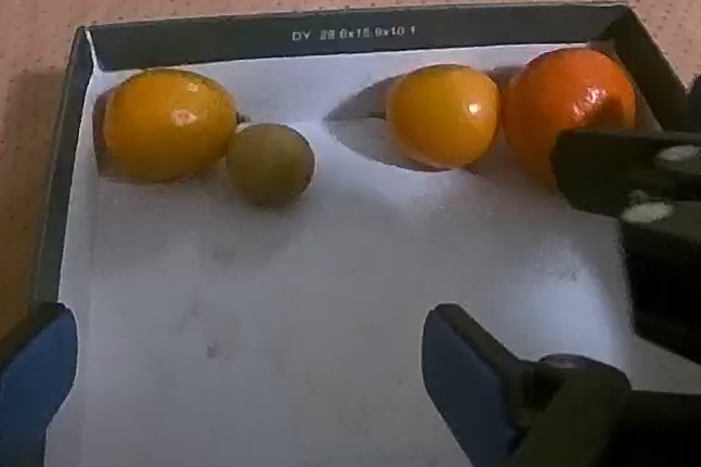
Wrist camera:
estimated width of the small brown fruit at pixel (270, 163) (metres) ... 0.025
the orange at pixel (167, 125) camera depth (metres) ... 0.223
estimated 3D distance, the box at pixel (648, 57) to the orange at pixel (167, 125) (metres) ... 0.144
